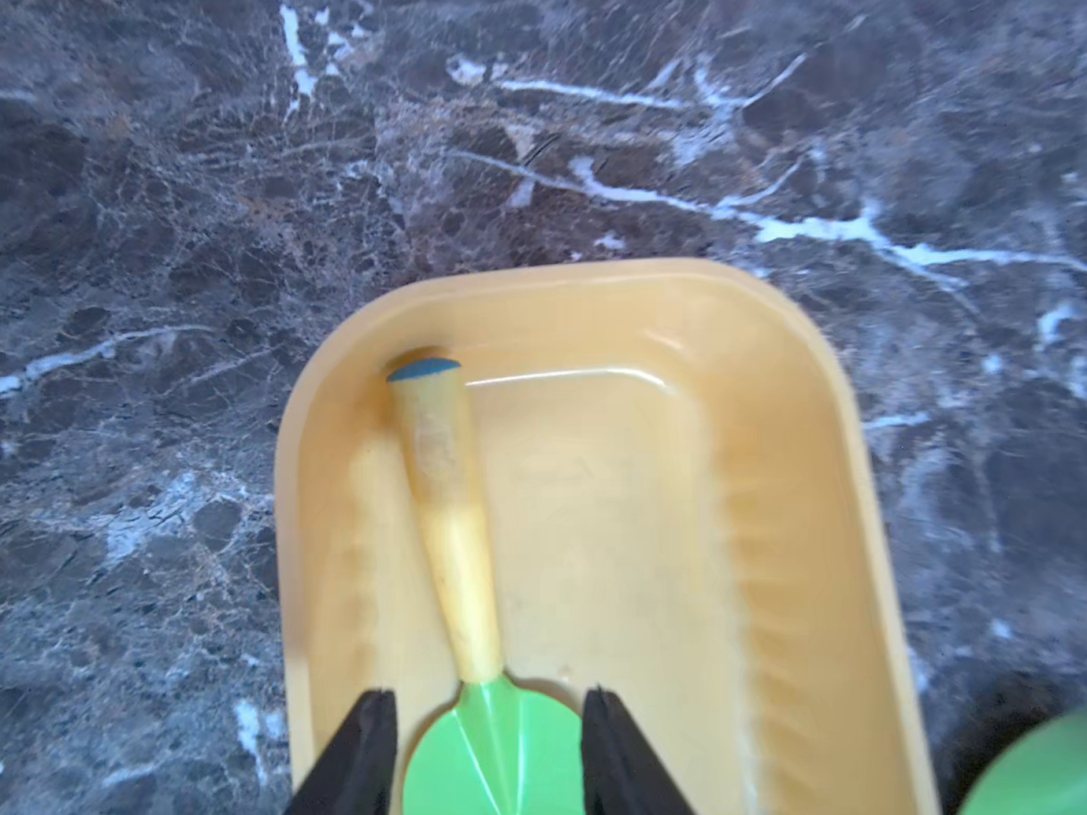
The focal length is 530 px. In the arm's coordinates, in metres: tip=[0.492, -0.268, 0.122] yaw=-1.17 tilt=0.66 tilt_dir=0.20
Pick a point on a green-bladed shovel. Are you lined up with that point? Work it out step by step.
Green-bladed shovel: at (492, 793)
Where the gripper would land if lowered vertically: (449, 624)
Offset right in the picture ≈ 0.016 m
Offset up in the picture ≈ -0.055 m
Picture right, in the arm's axes = (cos(yaw), sin(yaw)) = (cos(-1.17), sin(-1.17)) = (0.390, -0.921)
Picture up, in the arm's axes = (-sin(yaw), cos(yaw)) = (0.921, 0.390)
Move = offset right × picture right + offset up × picture up = 0.016 × (0.390, -0.921) + (-0.055) × (0.921, 0.390) = (-0.044, -0.036) m
New position = tip + move = (0.492, -0.268) + (-0.044, -0.036) = (0.448, -0.304) m
Distance to move = √((-0.044)² + (-0.036)²) = 0.057 m
Lined up (within 0.02 m)? 0.057 ≥ 0.02, so no
